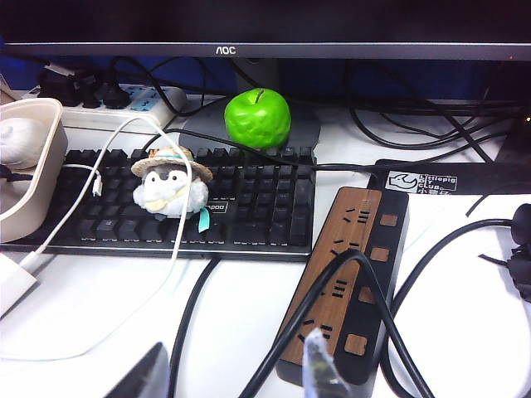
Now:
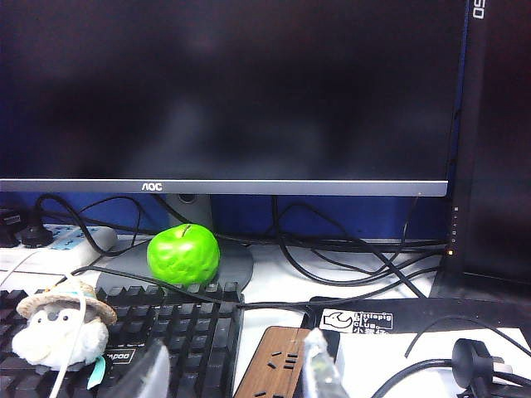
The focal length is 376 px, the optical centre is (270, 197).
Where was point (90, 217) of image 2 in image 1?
[159, 77]
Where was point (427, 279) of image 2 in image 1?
[495, 142]
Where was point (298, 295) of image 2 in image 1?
[364, 157]
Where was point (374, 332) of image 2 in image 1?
[438, 192]
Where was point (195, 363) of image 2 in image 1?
[282, 215]
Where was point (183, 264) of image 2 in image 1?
[260, 129]
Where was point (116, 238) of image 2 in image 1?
[186, 98]
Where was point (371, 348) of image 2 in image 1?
[435, 207]
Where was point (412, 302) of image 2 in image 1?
[479, 166]
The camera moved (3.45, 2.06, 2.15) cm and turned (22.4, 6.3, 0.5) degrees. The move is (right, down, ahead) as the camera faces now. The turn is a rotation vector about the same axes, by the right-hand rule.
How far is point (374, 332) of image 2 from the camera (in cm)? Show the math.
In image 1: (438, 192)
Lens distortion: small
Without the rotation = (438, 192) rotated by (-22.4, -6.3, -0.5) degrees = (401, 342)
Shift in x = 401 - 374 = 27 px
Pixels from centre = 401 - 270 = 131 px
Depth = (focal length × move right - pixels from centre × move ahead) / shift = (376 × 3.45 - 131 × 2.15) / 27 = (1297.2 - 281.65) / 27 = 1015.55 / 27 = 37.6 cm
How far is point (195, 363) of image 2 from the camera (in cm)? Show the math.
In image 1: (282, 215)
Lens distortion: small
Without the rotation = (282, 215) rotated by (-22.4, -6.3, -0.5) degrees = (240, 374)
Shift in x = 240 - 195 = 45 px
Pixels from centre = 240 - 270 = -30 px
Depth = (focal length × move right - pixels from centre × move ahead) / shift = (376 × 3.45 - (-30) × 2.15) / 45 = (1297.2 - (-64.5)) / 45 = 1361.7 / 45 = 30.3 cm
